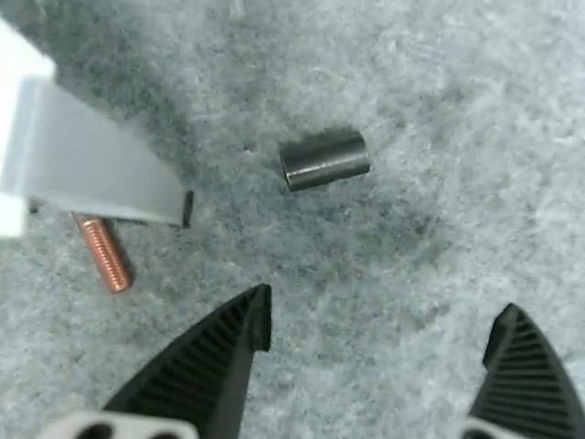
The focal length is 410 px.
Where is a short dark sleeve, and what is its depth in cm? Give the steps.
Location: (324, 158)
Endpoints: (283, 169), (366, 147)
Size in the image = sqrt((366 - 283)**2 + (169 - 147)**2) = 86 px
Physical size ~ 3.4 cm
Distance = focal length * physical size / size in the image = 410 * 3.4 / 86 = 16.2 cm
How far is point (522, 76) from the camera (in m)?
0.18
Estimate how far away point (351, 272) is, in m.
0.16
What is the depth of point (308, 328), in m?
0.16
